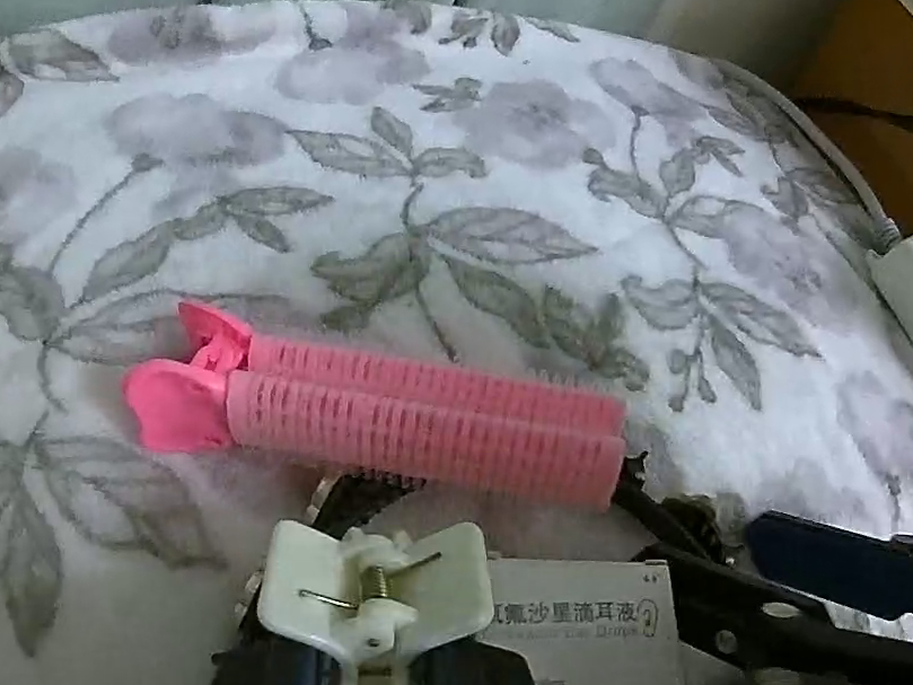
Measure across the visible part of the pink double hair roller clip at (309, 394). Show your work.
True size ≈ 10.4 cm
Opposite edges: (128, 371), (622, 435)
Size in pixels = √((622 − 128)² + (435 − 371)²) = 498 px
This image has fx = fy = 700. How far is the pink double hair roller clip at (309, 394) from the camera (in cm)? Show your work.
Depth = focal length × true size / size in pixels = 700 × 10.4 / 498 = 14.6 cm
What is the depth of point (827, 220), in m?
0.27
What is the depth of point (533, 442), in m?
0.13
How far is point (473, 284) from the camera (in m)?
0.20
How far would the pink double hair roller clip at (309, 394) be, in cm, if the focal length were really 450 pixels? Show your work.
Depth = focal length × true size / size in pixels = 450 × 10.4 / 498 = 9.4 cm
